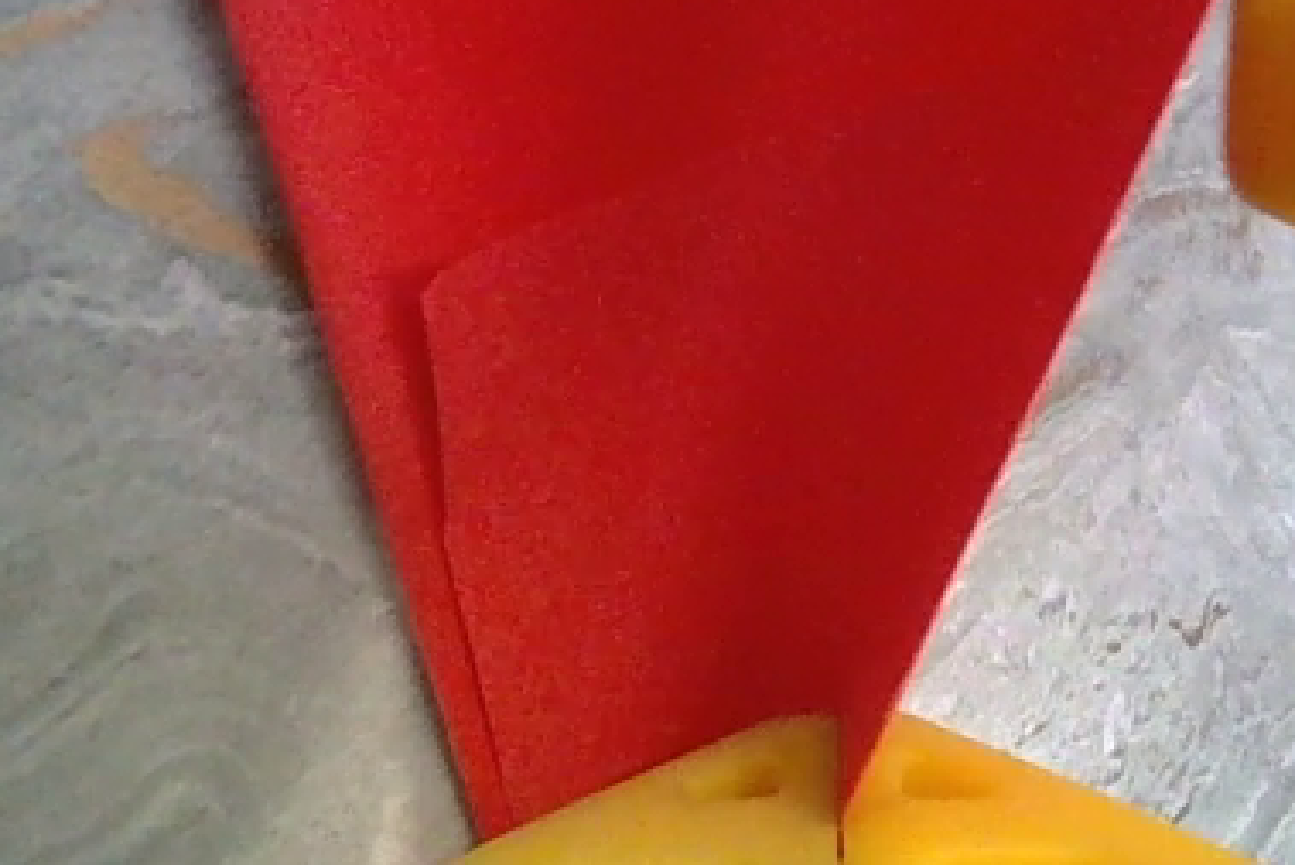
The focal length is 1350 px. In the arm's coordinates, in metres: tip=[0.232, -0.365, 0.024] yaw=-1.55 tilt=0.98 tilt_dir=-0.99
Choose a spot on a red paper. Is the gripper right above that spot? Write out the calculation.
Red paper: at (726, 42)
Spot straight below the gripper: (736, 764)
Offset right in the picture ≈ -0.012 m
Offset up in the picture ≈ 0.050 m
Picture right, in the arm's axes = (cos(yaw), sin(yaw)) = (cos(-1.55), sin(-1.55)) = (0.021, -1.000)
Picture up, in the arm's axes = (-sin(yaw), cos(yaw)) = (1.000, 0.021)
Move = offset right × picture right + offset up × picture up = -0.012 × (0.021, -1.000) + 0.050 × (1.000, 0.021) = (0.050, 0.013) m
Target = tip + move = (0.232, -0.365) + (0.050, 0.013) = (0.282, -0.352) m
Length of the move = √(0.050² + 0.013²) = 0.052 m
Lined up (within 0.02 m)? 0.052 ≥ 0.02, so no
